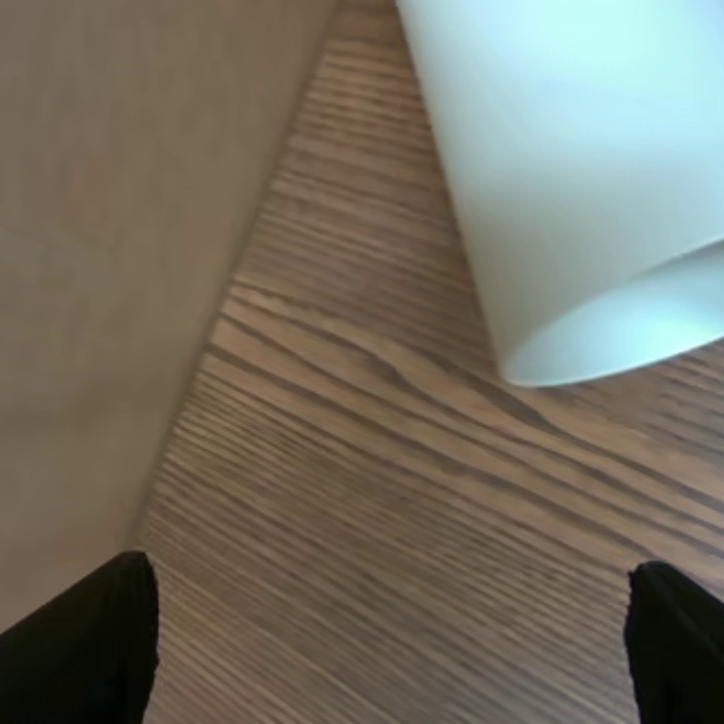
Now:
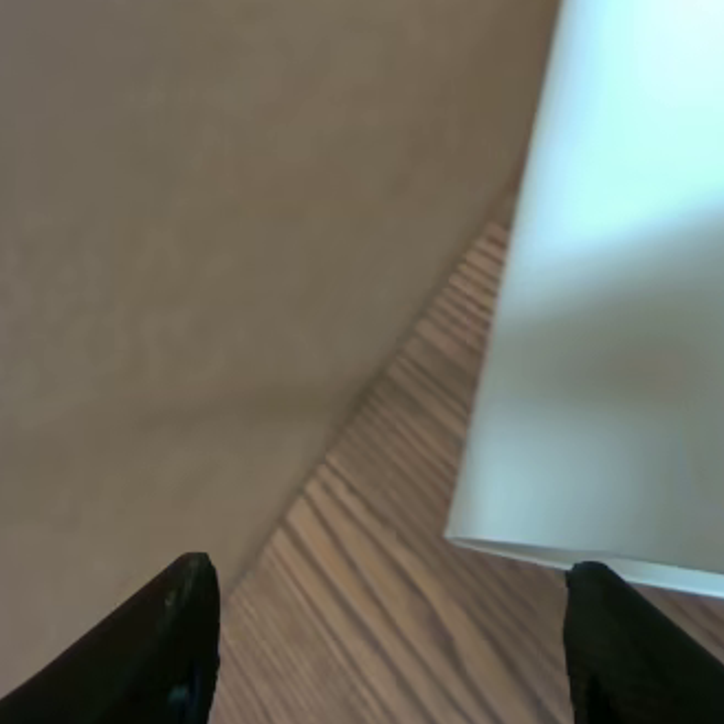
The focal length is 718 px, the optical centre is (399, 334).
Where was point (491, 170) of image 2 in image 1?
out of view
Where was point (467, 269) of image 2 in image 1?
[322, 82]
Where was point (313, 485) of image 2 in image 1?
[229, 304]
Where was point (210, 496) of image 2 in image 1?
[142, 319]
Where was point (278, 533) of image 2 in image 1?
[206, 358]
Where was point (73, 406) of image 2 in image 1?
[16, 214]
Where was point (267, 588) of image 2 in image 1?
[209, 406]
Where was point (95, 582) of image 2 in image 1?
[55, 416]
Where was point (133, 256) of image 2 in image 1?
[50, 53]
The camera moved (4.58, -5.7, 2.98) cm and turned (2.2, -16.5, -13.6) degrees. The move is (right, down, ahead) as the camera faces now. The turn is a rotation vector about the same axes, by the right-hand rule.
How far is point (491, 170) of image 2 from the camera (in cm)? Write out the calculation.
Match in image 1: out of view, so can't triangulate
Depth ≈ 22.3 cm
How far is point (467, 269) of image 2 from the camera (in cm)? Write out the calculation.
Match in image 1: (322, 82)
Lens distortion: small
With the camera's turn undone = (322, 82) rotated by (-2.2, 16.5, 13.6) degrees = (588, 121)
Shift in y = 121 − 269 = -148 px
Pixels from centre = 121 − 334 = -213 px
Depth = (focal length × move down − pixels from centre × move ahead) / shift = (718 × (-5.7) − (-213) × 2.98) / (-148) = (-4092.6 − (-634.74)) / (-148) = -3457.86 / (-148) = 23.4 cm
